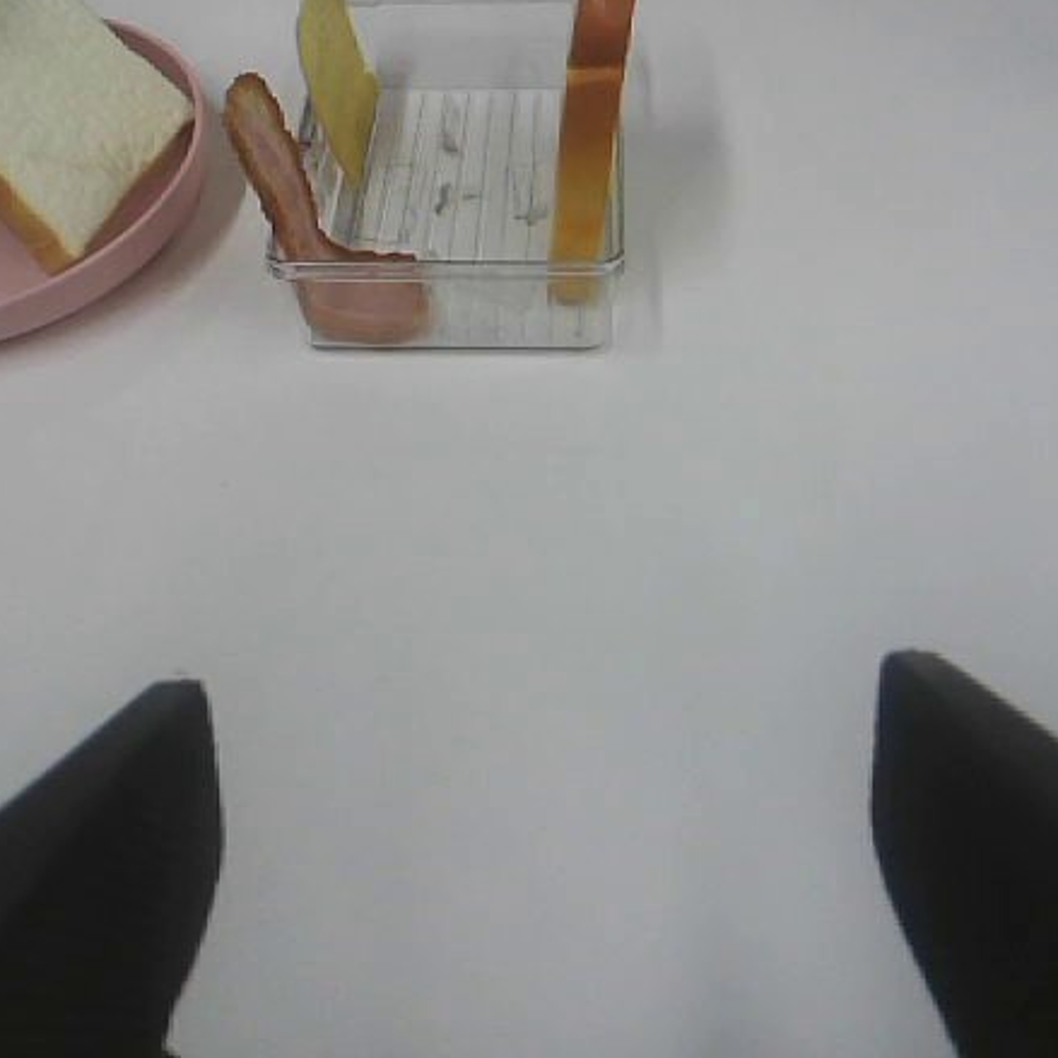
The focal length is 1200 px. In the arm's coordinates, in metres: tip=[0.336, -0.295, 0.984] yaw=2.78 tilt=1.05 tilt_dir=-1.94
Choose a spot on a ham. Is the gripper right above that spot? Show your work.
Ham: at (300, 206)
Going straight down, the gripper lands: below the picture
Offset right in the picture ≈ -0.075 m
Offset up in the picture ≈ 0.292 m
Picture right, in the arm's axes = (cos(yaw), sin(yaw)) = (cos(2.78), sin(2.78)) = (-0.935, 0.354)
Picture up, in the arm's axes = (-sin(yaw), cos(yaw)) = (-0.354, -0.935)
Move = offset right × picture right + offset up × picture up = -0.075 × (-0.935, 0.354) + 0.292 × (-0.354, -0.935) = (-0.033, -0.300) m
Goal = tip + move = (0.336, -0.295) + (-0.033, -0.300) = (0.303, -0.595) m
Distance to move = √((-0.033)² + (-0.300)²) = 0.302 m
Lined up (within 0.02 m)? 0.302 ≥ 0.02, so no
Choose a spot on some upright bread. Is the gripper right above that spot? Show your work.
Upright bread: at (603, 73)
Going straight down, the gripper lands: below the picture
Offset right in the picture ≈ 0.032 m
Offset up in the picture ≈ 0.300 m
Picture right, in the arm's axes = (cos(yaw), sin(yaw)) = (cos(2.78), sin(2.78)) = (-0.935, 0.354)
Picture up, in the arm's axes = (-sin(yaw), cos(yaw)) = (-0.354, -0.935)
Move = offset right × picture right + offset up × picture up = 0.032 × (-0.935, 0.354) + 0.300 × (-0.354, -0.935) = (-0.136, -0.269) m
Goal = tip + move = (0.336, -0.295) + (-0.136, -0.269) = (0.200, -0.564) m
Distance to move = √((-0.136)² + (-0.269)²) = 0.301 m
Lined up (within 0.02 m)? 0.301 ≥ 0.02, so no
